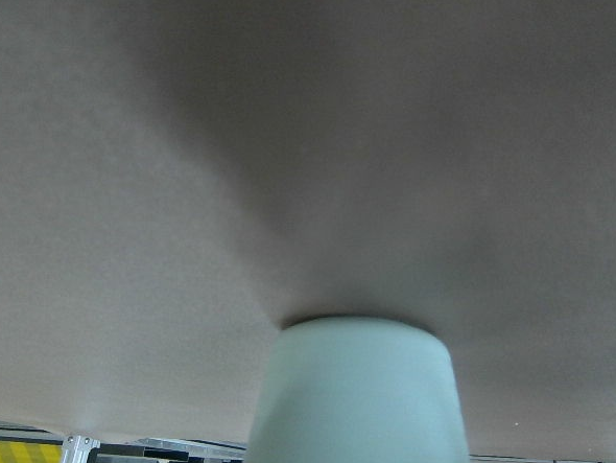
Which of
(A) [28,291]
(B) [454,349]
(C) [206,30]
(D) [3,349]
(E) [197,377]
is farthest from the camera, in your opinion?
(E) [197,377]

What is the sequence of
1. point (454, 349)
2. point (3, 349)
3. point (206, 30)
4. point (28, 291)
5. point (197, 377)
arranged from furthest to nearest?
point (197, 377) → point (3, 349) → point (454, 349) → point (28, 291) → point (206, 30)

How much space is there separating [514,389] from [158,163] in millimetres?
207

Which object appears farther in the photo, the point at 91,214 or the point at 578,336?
the point at 578,336

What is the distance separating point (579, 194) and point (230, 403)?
0.308 metres

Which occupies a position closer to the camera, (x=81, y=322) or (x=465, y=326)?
(x=465, y=326)

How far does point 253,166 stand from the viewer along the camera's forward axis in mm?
79

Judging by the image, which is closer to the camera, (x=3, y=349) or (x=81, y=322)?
(x=81, y=322)

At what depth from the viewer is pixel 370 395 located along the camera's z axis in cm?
11.0

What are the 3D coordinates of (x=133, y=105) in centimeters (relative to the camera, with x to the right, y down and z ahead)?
(-2.4, -1.8, 6.7)

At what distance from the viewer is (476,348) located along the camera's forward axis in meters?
0.167

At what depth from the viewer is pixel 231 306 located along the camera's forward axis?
0.474ft

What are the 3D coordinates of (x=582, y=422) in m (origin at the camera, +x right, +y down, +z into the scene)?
(0.174, 0.122, 0.309)

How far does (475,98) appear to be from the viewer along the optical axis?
6.2 cm

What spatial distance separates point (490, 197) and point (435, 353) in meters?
0.067

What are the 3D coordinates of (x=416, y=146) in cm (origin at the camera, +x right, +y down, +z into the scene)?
(1.6, -1.2, 7.2)

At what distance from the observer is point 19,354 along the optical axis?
0.237 metres

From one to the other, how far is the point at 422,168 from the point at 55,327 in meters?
0.162

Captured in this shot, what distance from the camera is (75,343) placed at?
20.5 cm

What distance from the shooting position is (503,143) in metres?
0.070

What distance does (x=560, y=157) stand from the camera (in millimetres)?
71

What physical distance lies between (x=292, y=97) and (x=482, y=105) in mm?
25
